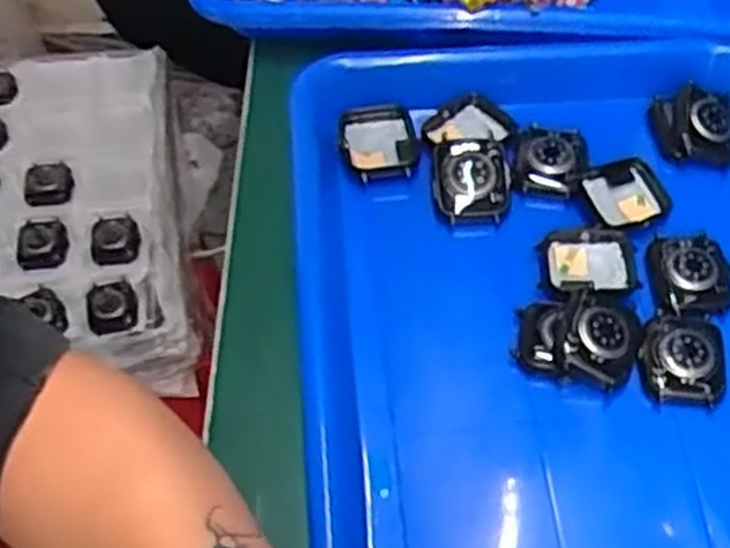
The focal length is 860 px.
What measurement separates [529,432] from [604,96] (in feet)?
0.69

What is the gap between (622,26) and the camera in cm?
46.5

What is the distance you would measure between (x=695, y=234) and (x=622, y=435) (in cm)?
11.7

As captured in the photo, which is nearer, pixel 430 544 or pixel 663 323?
pixel 430 544

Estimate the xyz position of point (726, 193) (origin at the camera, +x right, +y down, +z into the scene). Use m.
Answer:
(0.186, -0.041, 0.426)

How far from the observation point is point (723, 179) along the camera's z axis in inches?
16.97

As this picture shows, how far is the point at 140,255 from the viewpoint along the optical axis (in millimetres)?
743

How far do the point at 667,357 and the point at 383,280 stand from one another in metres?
0.14

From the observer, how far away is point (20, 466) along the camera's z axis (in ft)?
1.05

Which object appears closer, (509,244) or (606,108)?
(509,244)

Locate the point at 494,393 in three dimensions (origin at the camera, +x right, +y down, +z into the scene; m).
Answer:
(0.057, 0.052, 0.366)

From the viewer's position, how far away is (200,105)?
1508 mm

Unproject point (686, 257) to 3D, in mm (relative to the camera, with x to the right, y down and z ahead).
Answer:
(153, -8, 394)

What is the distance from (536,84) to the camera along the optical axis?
0.47 meters

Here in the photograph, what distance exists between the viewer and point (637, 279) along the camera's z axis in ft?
1.29

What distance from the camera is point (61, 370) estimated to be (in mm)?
339

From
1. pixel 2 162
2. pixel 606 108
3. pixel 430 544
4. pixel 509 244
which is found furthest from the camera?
pixel 2 162

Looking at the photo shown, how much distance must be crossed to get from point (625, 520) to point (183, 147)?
2.160 ft

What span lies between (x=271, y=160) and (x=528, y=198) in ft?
0.46

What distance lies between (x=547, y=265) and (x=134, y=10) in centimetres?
78.4

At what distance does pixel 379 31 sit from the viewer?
0.47 m

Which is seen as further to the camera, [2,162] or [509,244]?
[2,162]

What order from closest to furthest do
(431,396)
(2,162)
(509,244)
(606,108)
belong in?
1. (431,396)
2. (509,244)
3. (606,108)
4. (2,162)
